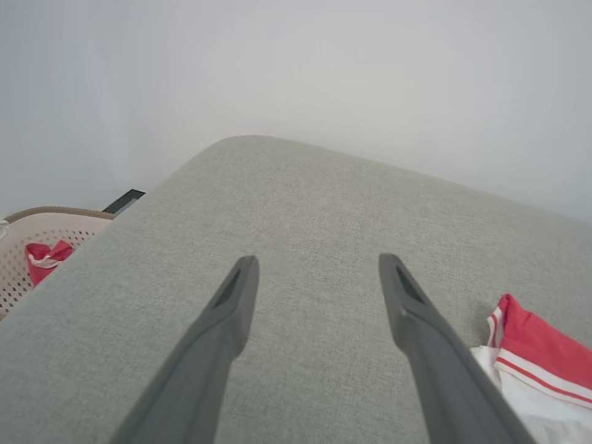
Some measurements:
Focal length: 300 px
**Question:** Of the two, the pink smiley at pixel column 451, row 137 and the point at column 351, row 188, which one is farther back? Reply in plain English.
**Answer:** I'd need a view that shows the pink smiley, and this one doesn't.

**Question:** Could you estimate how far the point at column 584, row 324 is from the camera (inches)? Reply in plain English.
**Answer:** That's 10 inches.

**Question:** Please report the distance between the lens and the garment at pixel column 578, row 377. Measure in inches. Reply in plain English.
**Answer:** 8 inches.

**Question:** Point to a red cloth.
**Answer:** column 44, row 258

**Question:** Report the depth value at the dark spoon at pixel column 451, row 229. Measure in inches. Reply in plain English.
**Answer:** I don't see the dark spoon anywhere in the frame.

